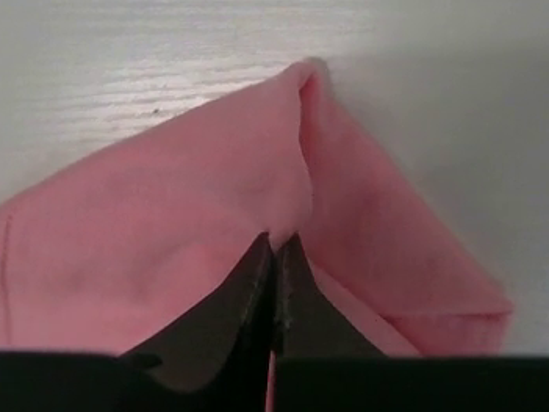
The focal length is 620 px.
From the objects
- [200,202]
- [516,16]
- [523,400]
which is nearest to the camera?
[523,400]

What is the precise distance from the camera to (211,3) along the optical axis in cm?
15.5

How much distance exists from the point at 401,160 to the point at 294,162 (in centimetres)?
2.7

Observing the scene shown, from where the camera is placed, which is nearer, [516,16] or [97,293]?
[516,16]

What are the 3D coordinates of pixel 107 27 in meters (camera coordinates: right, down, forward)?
(-0.044, -0.047, 0.163)

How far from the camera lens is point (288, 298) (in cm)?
10.3

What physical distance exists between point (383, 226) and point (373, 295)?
0.72 inches

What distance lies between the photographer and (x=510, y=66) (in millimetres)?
143

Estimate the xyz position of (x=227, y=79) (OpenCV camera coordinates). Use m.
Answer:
(-0.012, -0.033, 0.159)

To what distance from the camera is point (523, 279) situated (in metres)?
0.156

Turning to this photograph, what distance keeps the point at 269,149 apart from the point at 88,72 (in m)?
0.055

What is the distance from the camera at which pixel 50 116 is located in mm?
172

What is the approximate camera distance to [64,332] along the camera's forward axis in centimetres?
17.7

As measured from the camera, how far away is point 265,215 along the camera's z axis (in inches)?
6.20

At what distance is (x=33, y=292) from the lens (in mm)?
177

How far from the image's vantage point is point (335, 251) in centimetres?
15.8

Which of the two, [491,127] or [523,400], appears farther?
[491,127]

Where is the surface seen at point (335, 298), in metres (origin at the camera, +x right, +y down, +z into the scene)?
(0.016, 0.023, 0.158)

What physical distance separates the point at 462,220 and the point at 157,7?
0.096 metres

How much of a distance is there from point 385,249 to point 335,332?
2.81 inches

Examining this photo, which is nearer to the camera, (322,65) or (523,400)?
(523,400)

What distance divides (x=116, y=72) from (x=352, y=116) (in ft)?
0.212

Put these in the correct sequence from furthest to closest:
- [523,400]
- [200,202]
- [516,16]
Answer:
1. [200,202]
2. [516,16]
3. [523,400]
